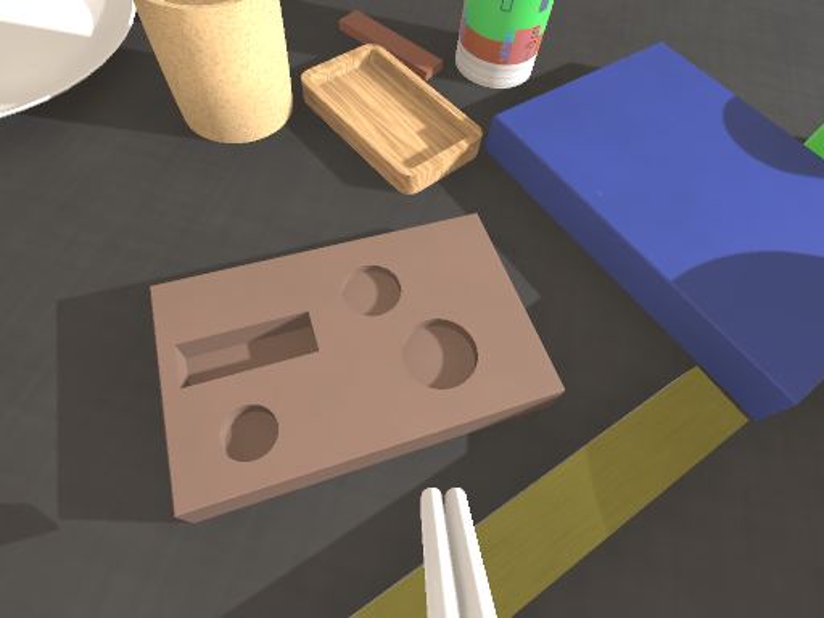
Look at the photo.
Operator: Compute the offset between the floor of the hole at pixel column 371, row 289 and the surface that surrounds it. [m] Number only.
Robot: 0.004
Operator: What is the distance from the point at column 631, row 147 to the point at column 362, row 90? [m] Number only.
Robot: 0.143
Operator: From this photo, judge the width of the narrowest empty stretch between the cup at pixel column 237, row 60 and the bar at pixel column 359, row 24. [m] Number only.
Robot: 0.059
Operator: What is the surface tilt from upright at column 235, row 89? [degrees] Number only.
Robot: 1
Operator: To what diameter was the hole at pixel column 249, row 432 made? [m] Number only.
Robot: 0.019
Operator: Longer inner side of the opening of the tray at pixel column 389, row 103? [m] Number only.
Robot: 0.084
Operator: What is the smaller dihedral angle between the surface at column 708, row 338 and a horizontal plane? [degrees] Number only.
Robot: 90
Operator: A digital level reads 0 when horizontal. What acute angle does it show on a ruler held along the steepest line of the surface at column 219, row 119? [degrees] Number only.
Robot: 88
